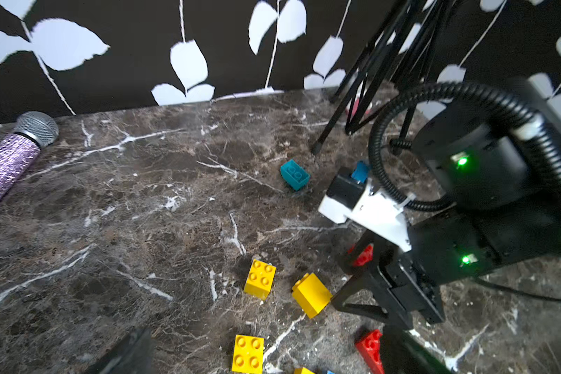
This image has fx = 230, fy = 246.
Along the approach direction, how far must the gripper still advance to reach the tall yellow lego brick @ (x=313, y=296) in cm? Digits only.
15.6
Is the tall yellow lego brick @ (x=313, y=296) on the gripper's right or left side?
right
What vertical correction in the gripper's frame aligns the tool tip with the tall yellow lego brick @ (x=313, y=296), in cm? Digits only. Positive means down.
14.9
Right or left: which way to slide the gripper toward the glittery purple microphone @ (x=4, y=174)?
left
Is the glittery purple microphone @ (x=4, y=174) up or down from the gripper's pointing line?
down
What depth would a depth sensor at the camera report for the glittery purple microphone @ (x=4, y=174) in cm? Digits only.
32.8
